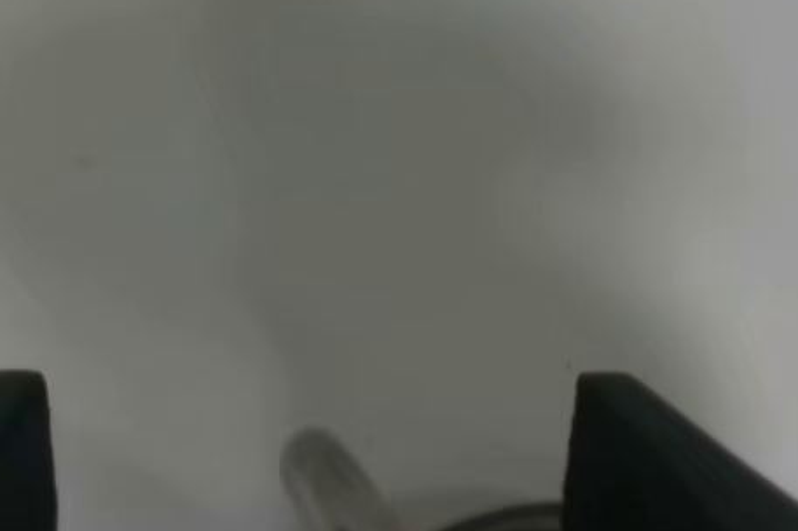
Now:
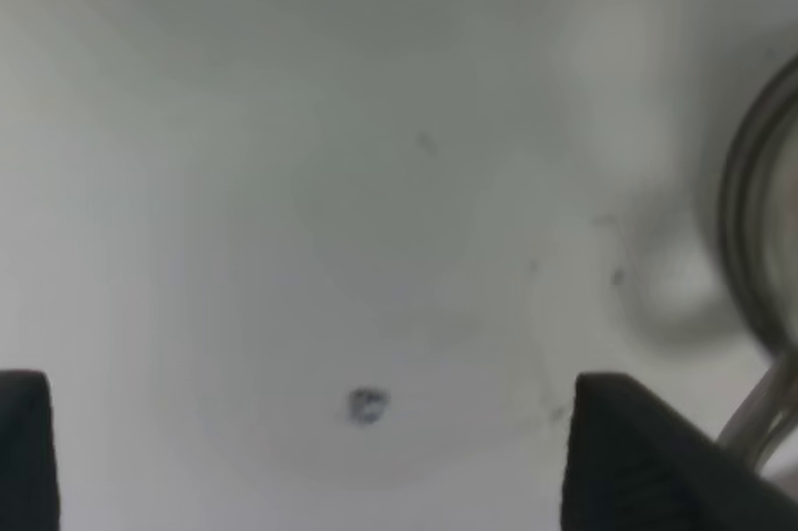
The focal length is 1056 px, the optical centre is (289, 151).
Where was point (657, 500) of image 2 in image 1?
on the gripper
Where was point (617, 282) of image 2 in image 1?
out of view
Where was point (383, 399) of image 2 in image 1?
out of view
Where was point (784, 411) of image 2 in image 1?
out of view
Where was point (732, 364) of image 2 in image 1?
out of view
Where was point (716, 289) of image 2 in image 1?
out of view
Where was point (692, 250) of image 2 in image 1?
out of view
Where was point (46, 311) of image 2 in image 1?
out of view
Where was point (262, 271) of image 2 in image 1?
out of view
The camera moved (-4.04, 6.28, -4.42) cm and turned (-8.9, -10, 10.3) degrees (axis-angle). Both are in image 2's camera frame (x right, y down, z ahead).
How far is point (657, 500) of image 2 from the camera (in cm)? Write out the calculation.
Same point in image 1: it moves with the camera, so can't triangulate
Estimated depth ≈ 9.4 cm
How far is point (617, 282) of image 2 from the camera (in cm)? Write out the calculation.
Same point in image 1: out of view, so can't triangulate
Estimated depth ≈ 23.6 cm
